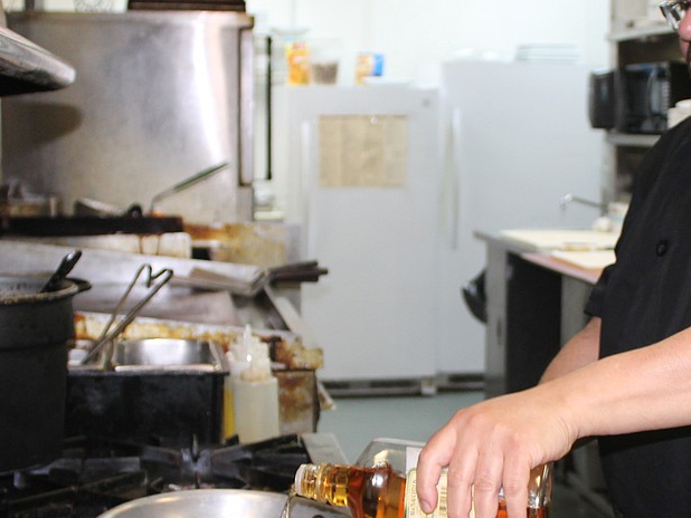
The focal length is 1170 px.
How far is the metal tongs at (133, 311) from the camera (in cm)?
220.1
